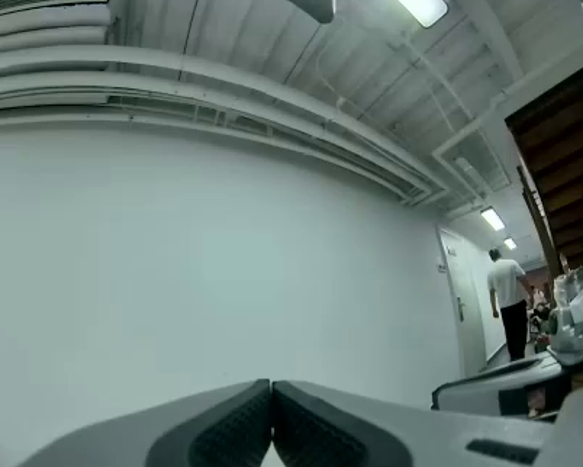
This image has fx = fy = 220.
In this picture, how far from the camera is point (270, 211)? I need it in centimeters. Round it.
141 centimeters.
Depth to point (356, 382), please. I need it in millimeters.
1196 millimeters.
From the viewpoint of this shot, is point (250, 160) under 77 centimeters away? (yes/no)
No.
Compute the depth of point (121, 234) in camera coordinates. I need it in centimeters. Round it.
93 centimeters.
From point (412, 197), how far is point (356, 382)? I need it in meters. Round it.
1.96 meters.
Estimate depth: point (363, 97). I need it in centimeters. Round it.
182 centimeters.
